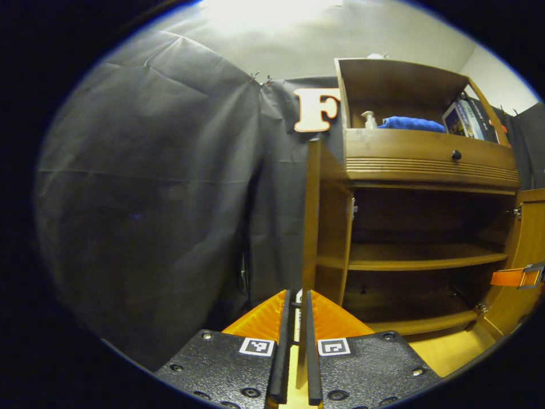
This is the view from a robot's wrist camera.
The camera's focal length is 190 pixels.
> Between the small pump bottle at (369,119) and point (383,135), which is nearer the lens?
Point (383,135).
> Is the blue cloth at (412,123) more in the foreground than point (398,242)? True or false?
True.
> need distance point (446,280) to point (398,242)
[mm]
About 397 mm.
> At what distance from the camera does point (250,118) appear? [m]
About 0.688 m.
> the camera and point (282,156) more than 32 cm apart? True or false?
True.
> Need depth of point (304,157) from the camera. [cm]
About 77.4 cm.
